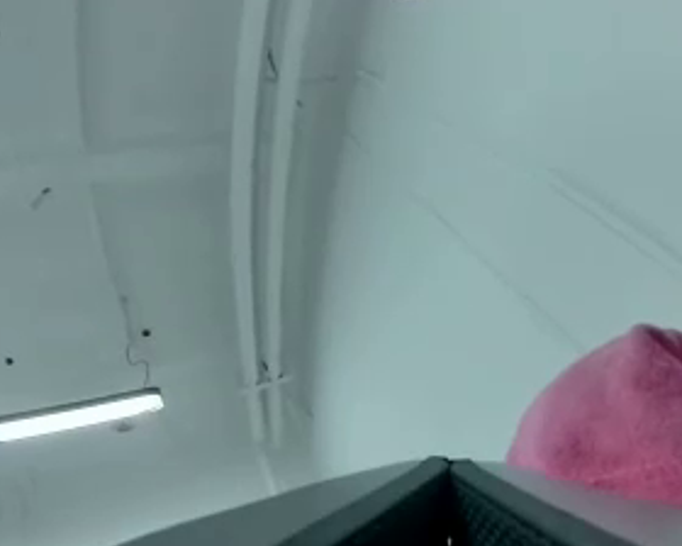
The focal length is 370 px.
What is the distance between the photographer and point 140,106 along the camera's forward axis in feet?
6.00

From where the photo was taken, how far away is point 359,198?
5.449 feet

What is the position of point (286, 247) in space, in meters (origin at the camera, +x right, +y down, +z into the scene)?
(-0.394, -0.182, 2.681)

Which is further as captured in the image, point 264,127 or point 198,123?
point 198,123

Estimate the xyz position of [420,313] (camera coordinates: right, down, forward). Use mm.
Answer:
(292, 152, 1348)

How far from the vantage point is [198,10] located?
66.01 inches

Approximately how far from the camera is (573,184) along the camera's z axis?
2.278 ft

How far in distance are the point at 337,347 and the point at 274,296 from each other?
0.47 metres

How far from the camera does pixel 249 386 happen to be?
254.5 cm

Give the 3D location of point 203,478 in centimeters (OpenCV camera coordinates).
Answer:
(-124.6, 172.8, 294.3)

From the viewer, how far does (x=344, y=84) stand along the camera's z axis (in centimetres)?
164.2

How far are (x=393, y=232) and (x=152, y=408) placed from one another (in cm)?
189.1

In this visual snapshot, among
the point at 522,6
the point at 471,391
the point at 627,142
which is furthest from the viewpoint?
the point at 471,391

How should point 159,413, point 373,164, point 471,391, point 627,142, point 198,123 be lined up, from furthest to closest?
point 159,413
point 198,123
point 373,164
point 471,391
point 627,142

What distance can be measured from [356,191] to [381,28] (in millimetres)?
698

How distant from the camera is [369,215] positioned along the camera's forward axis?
1598 mm

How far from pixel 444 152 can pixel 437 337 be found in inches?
25.37

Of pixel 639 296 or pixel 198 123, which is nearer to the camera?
pixel 639 296

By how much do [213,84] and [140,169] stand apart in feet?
2.00

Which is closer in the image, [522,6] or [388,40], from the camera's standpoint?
[522,6]

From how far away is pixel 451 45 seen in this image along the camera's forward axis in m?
0.99

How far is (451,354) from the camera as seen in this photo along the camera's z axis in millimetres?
1212

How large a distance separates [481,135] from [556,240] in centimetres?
37.7
